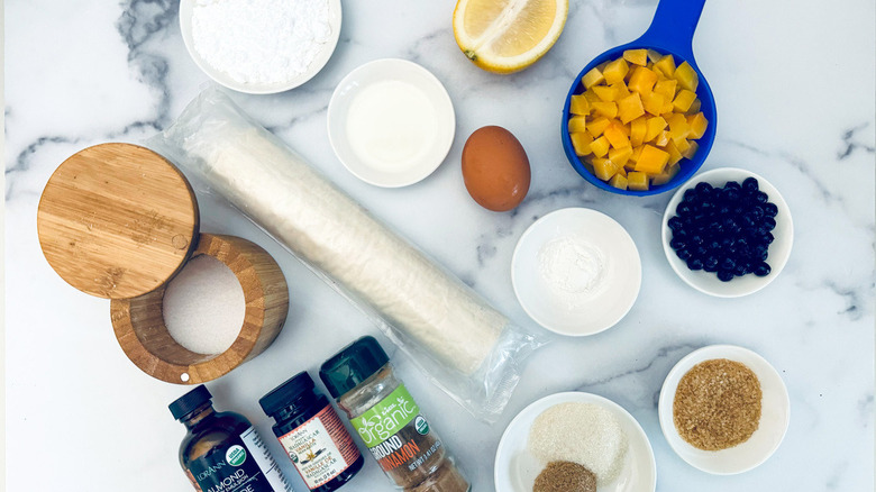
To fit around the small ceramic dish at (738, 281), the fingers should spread 8.5 centimetres.
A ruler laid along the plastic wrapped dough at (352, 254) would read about 28.3 centimetres.
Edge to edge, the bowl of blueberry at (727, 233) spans 8.5 centimetres.
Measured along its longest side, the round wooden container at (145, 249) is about 16.0 centimetres.
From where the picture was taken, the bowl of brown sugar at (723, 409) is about 48.2 centimetres away.
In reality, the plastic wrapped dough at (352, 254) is 5.1 centimetres wide.
